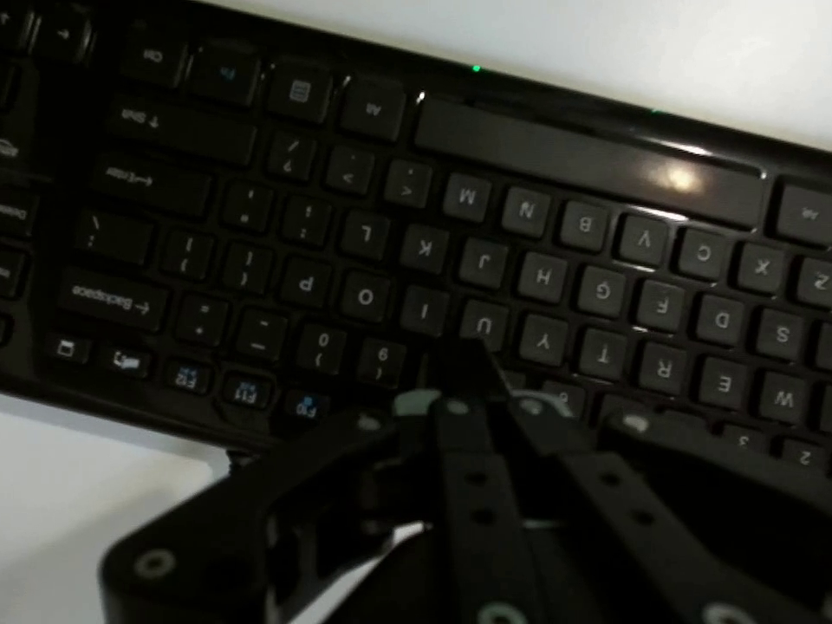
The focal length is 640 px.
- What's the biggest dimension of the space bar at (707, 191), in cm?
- 11.0 cm
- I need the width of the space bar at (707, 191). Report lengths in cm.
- 1.6 cm
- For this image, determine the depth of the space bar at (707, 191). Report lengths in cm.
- 19.9 cm
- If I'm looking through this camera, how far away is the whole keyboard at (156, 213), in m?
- 0.201 m
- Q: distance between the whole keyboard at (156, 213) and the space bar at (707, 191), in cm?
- 17.3 cm
